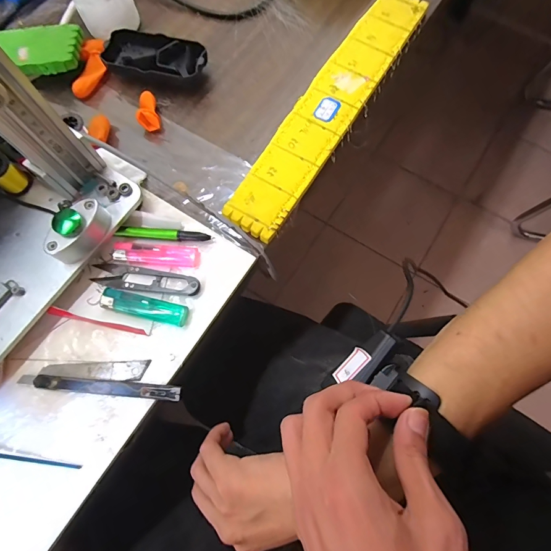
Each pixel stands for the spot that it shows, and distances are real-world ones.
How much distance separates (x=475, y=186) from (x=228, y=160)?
96.5 cm

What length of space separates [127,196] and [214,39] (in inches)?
9.09

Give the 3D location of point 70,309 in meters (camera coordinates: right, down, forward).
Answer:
(-0.183, 0.030, 0.309)

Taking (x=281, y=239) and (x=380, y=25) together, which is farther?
(x=281, y=239)

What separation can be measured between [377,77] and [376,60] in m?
0.02

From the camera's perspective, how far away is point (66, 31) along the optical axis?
1.236 ft

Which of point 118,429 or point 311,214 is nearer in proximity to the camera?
point 118,429

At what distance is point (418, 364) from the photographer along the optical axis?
23.2 cm

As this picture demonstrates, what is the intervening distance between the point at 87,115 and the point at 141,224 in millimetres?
164

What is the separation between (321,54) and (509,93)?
3.487ft

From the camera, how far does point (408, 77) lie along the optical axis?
1.11m

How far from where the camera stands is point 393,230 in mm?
1061

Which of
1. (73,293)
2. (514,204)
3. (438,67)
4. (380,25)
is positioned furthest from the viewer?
(438,67)

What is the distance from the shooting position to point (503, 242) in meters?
1.01

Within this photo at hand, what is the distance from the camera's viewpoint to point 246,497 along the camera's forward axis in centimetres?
23.9

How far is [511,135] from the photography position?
109.2 cm

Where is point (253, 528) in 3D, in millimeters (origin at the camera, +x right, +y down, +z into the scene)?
(-15, 178, 244)

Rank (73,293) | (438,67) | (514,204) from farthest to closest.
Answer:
(438,67) > (514,204) > (73,293)

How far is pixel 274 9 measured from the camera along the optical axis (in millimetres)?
414

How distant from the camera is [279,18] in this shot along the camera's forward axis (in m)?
0.41

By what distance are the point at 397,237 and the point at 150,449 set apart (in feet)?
2.92

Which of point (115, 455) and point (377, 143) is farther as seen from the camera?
point (377, 143)

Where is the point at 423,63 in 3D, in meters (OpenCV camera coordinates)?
(0.472, -0.677, 1.107)
